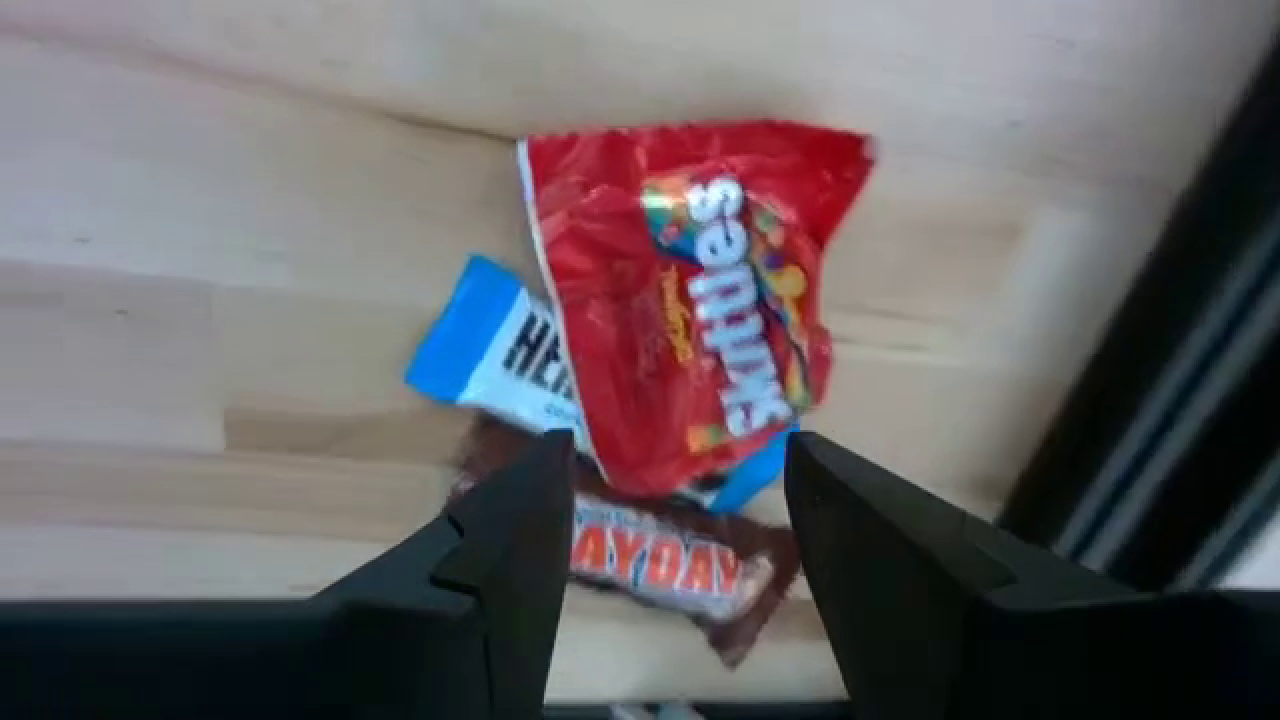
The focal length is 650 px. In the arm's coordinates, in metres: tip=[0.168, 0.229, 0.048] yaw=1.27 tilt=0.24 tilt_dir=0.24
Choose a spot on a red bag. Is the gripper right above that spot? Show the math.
Red bag: pixel (691, 301)
Going straight down, the gripper lands at: (668, 361)
Gap right in the picture ~ 0.005 m
Gap up in the picture ~ 0.012 m
Picture right, in the arm's axes = (cos(yaw), sin(yaw)) = (cos(1.27), sin(1.27)) = (0.296, 0.955)
Picture up, in the arm's axes = (-sin(yaw), cos(yaw)) = (-0.955, 0.296)
Move = gap right * picture right + gap up * picture up = 0.005 * (0.296, 0.955) + 0.012 * (-0.955, 0.296) = (-0.010, 0.008) m
Goal = tip + move = (0.168, 0.229) + (-0.010, 0.008) = (0.158, 0.237) m
Length of the move = sqrt((-0.010)**2 + 0.008**2) = 0.013 m
Lined up (within 0.02 m)? 0.013 < 0.02, so yes
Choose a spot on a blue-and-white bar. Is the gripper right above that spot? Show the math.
Blue-and-white bar: pixel (485, 361)
Going straight down, the gripper lands at: (668, 361)
Gap right in the picture ~ -0.039 m
Gap up in the picture ~ -0.005 m
Picture right, in the arm's axes = (cos(yaw), sin(yaw)) = (cos(1.27), sin(1.27)) = (0.296, 0.955)
Picture up, in the arm's axes = (-sin(yaw), cos(yaw)) = (-0.955, 0.296)
Move = gap right * picture right + gap up * picture up = -0.039 * (0.296, 0.955) + (-0.005) * (-0.955, 0.296) = (-0.007, -0.039) m
Goal = tip + move = (0.168, 0.229) + (-0.007, -0.039) = (0.161, 0.190) m
Length of the move = sqrt((-0.007)**2 + (-0.039)**2) = 0.040 m
Lined up (within 0.02 m)? 0.040 >= 0.02, so no
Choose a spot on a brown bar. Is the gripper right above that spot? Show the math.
Brown bar: pixel (661, 573)
Going straight down, the gripper lands at: (668, 361)
Gap right in the picture ~ 0.000 m
Gap up in the picture ~ -0.063 m
Picture right, in the arm's axes = (cos(yaw), sin(yaw)) = (cos(1.27), sin(1.27)) = (0.296, 0.955)
Picture up, in the arm's axes = (-sin(yaw), cos(yaw)) = (-0.955, 0.296)
Move = gap right * picture right + gap up * picture up = 0.000 * (0.296, 0.955) + (-0.063) * (-0.955, 0.296) = (0.060, -0.019) m
Goal = tip + move = (0.168, 0.229) + (0.060, -0.019) = (0.228, 0.210) m
Length of the move = sqrt(0.060**2 + (-0.019)**2) = 0.063 m
Lined up (within 0.02 m)? 0.063 >= 0.02, so no
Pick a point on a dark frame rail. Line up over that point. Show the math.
Dark frame rail: pixel (1181, 381)
Going straight down, the gripper lands at: (668, 361)
Gap right in the picture ~ 0.139 m
Gap up in the picture ~ -0.022 m
Picture right, in the arm's axes = (cos(yaw), sin(yaw)) = (cos(1.27), sin(1.27)) = (0.296, 0.955)
Picture up, in the arm's axes = (-sin(yaw), cos(yaw)) = (-0.955, 0.296)
Move = gap right * picture right + gap up * picture up = 0.139 * (0.296, 0.955) + (-0.022) * (-0.955, 0.296) = (0.062, 0.126) m
Goal = tip + move = (0.168, 0.229) + (0.062, 0.126) = (0.230, 0.355) m
Length of the move = sqrt(0.062**2 + 0.126**2) = 0.140 m
Lined up before moving (within 0.02 m)? 0.140 >= 0.02, so no
